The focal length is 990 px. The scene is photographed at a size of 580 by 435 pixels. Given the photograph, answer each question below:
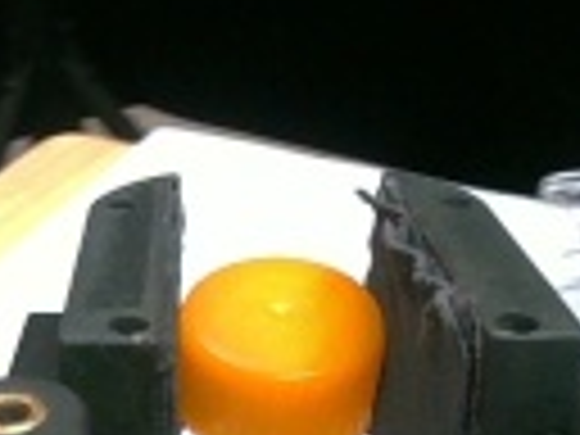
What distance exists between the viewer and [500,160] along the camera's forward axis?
134.4 cm

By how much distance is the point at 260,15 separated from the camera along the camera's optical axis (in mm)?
1406

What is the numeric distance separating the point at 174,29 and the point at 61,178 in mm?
819

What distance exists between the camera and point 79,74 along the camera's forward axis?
1.602m

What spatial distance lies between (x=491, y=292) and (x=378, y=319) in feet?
0.056

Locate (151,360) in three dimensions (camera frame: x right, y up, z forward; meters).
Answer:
(-0.011, -0.011, 0.074)

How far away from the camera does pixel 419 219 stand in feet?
0.303

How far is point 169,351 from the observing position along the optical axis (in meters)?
0.077

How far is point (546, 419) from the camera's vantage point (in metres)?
0.077

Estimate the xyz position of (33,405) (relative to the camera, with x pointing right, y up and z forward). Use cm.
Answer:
(-1.8, -1.3, 6.8)

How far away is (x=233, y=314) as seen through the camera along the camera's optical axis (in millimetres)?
91

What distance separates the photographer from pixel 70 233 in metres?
0.617

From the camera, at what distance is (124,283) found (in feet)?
0.268

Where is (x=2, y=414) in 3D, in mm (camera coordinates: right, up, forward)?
(-21, -14, 69)

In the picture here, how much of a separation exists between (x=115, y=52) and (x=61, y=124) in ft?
0.656
